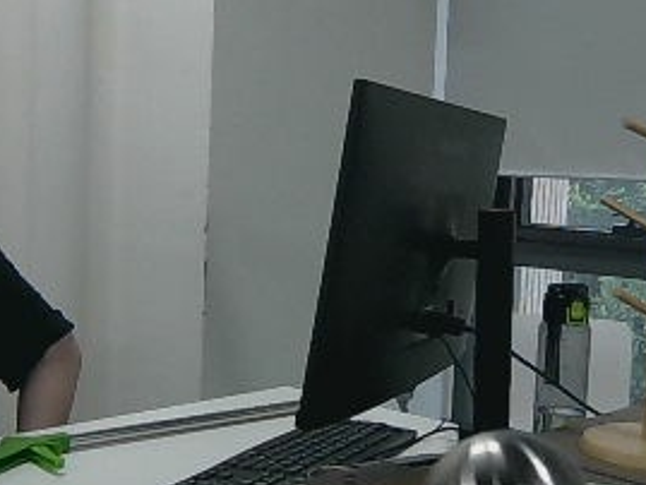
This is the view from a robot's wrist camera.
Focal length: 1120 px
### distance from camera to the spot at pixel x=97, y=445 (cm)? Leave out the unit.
145.6

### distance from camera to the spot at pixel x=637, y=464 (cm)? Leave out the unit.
103.2

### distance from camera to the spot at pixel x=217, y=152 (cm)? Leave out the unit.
250.2

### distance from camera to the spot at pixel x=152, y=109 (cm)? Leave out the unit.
259.1

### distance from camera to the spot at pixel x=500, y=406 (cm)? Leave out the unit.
119.4

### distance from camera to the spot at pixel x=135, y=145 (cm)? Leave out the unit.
262.9

